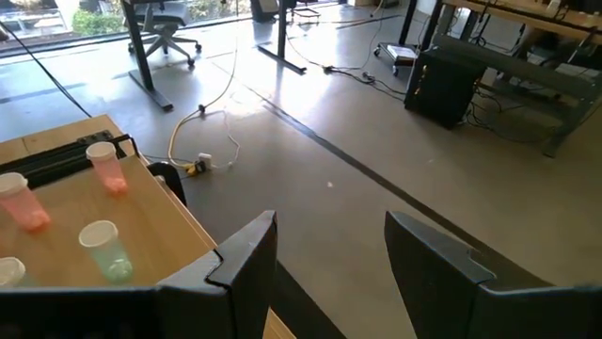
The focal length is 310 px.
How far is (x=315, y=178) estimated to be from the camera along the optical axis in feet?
6.166

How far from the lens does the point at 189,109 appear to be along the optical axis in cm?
234.6

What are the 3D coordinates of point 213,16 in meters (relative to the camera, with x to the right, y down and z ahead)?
(-1.196, -1.945, 3.850)

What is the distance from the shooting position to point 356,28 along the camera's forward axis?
4.264 m

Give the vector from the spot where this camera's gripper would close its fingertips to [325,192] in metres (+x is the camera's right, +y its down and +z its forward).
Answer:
(0.101, 0.117, 1.685)

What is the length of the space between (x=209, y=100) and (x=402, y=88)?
1.808 metres

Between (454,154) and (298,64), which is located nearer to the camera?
(454,154)

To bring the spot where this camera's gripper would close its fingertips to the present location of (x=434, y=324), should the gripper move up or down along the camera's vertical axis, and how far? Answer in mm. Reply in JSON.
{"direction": "down", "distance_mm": 20}

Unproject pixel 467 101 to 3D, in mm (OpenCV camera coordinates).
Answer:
(1234, -526, 2336)

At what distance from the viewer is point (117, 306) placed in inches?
1.35

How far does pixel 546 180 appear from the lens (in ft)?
6.795

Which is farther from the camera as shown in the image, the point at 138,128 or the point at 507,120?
the point at 507,120

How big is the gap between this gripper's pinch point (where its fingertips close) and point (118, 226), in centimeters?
30.8

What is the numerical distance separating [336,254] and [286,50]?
2601 mm

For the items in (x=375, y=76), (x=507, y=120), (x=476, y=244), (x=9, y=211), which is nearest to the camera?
(x=9, y=211)

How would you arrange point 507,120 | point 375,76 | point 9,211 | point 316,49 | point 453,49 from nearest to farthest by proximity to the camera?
point 9,211 < point 453,49 < point 507,120 < point 375,76 < point 316,49

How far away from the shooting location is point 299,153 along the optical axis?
2056mm

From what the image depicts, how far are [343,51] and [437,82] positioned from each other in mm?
1463

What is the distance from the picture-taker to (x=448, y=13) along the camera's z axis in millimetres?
2646

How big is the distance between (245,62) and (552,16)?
250.6cm

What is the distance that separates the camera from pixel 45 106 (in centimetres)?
222.0

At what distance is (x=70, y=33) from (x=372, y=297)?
12.303ft

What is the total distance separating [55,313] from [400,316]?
1438 mm

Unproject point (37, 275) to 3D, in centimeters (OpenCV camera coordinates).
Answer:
(-24.9, 9.8, 27.8)

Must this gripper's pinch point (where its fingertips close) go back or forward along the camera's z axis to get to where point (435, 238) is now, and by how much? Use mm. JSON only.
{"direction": "back", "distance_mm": 28}

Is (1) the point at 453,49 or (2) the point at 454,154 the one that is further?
(1) the point at 453,49

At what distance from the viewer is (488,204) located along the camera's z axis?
183.9 cm
